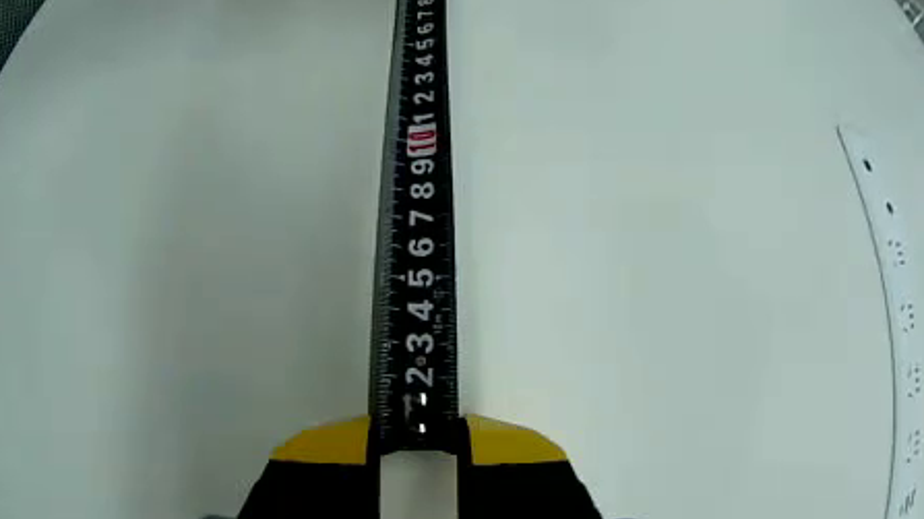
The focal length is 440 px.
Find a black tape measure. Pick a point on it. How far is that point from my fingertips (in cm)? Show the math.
Where the fingertips would meet: pixel (438, 413), depth: about 12.5 cm
Black tape measure: pixel (414, 348), depth: about 11.8 cm
Ahead = object depth - fingertip depth = 11.8 - 12.5 = -0.7 cm
Right of the fingertips: about -0.7 cm
Down from the fingertips: about -2.4 cm
Straight-line distance = sqrt(ahead^2 + right^2 + down^2) = sqrt((-0.7)^2 + (-0.7)^2 + (-2.4)^2) = 2.6 cm
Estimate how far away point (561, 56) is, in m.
0.19
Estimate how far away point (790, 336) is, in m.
0.14
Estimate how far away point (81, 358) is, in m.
0.12
